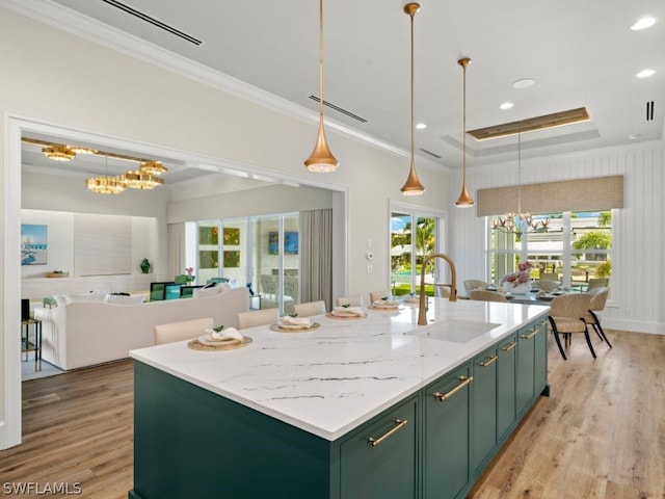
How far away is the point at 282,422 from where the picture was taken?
126 cm

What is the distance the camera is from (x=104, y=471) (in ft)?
7.81

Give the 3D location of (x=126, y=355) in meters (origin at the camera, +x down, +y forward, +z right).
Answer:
(1.28, 4.66, -2.50)

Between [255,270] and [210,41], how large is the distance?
5.73m

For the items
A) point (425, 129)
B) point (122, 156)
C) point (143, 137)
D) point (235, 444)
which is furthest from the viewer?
point (122, 156)

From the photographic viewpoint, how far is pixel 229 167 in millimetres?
3938

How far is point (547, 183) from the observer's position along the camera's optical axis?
7070 millimetres

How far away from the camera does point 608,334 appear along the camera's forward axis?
6207mm

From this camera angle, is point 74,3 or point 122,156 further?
point 122,156

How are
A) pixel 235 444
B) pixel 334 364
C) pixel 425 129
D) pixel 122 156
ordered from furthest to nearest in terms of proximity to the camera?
1. pixel 122 156
2. pixel 425 129
3. pixel 334 364
4. pixel 235 444

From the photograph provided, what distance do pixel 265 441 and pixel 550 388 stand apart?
3.48 metres

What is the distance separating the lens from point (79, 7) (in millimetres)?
2736

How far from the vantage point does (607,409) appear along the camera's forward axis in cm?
333

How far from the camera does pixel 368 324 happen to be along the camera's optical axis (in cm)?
258

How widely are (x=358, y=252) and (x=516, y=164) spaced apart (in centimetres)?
399

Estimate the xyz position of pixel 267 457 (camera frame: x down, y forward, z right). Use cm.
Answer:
(72, 132, -22)

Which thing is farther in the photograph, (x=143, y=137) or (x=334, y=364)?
(x=143, y=137)

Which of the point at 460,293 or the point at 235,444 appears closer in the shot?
the point at 235,444

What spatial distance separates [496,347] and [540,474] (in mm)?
842

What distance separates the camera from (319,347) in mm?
1999

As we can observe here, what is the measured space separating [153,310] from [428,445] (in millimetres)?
4200

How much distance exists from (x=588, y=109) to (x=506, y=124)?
1.17 meters

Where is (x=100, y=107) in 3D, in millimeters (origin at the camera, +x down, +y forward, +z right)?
(-1112, 3016, -1822)
